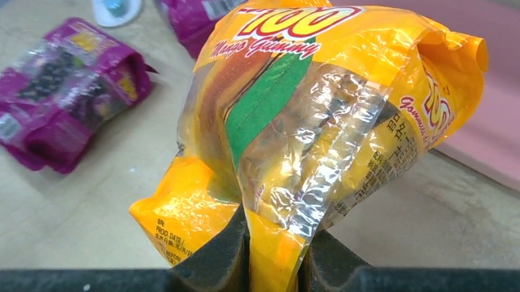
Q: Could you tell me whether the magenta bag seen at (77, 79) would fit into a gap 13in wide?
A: yes
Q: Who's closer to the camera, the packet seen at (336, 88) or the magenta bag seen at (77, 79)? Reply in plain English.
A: Depth-wise, of the packet seen at (336, 88) and the magenta bag seen at (77, 79), the nearer is the packet.
